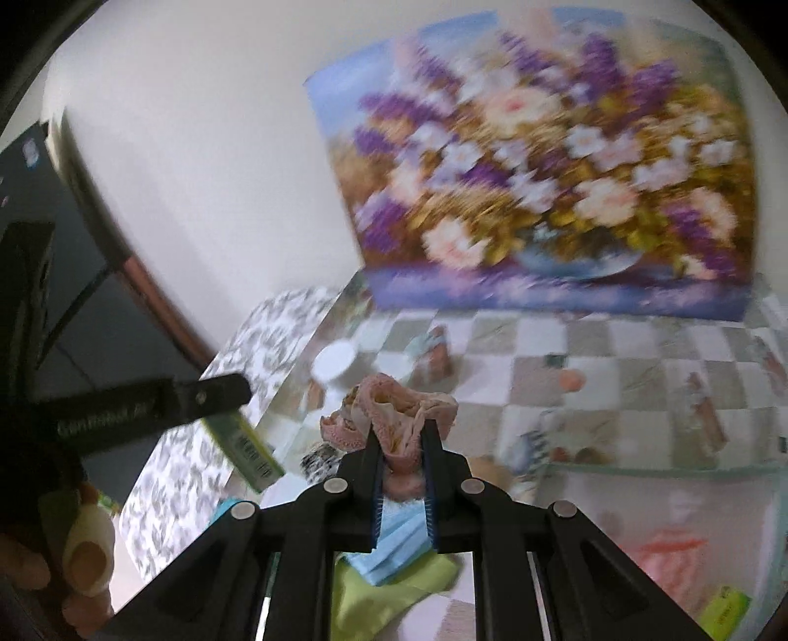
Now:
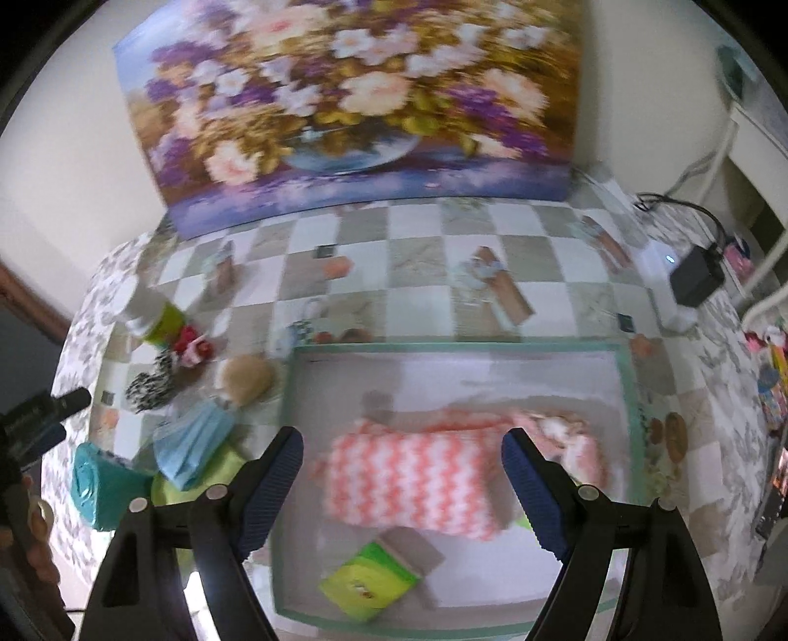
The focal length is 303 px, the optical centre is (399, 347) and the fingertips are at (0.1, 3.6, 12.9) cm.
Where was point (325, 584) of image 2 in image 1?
out of view
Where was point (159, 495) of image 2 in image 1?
[336, 582]
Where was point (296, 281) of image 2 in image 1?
[528, 388]
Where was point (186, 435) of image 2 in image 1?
[396, 529]
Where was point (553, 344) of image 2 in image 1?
[748, 473]
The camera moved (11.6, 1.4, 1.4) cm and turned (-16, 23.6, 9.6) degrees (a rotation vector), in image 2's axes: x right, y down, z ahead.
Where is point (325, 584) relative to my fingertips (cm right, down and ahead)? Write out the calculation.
In image 1: out of view, so can't triangulate
Estimated depth ~ 16.8 cm
Right of the camera ~ -5.4 cm
Down from the camera ~ 17.4 cm
Offset = (right, down, depth) - fingertips = (-5.4, 17.4, 16.8) - (0.1, 3.6, 12.9) = (-5.5, 13.8, 3.9) cm
Between the fingers? no
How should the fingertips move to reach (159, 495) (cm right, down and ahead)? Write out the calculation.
In image 1: (336, 582)
Lens distortion: too large to triangulate
Estimated depth ~ 18.7 cm
Right of the camera ~ -22.0 cm
Down from the camera ~ 13.5 cm
Offset = (right, down, depth) - fingertips = (-22.0, 13.5, 18.7) - (0.1, 3.6, 12.9) = (-22.1, 9.9, 5.8) cm
Between the fingers? no
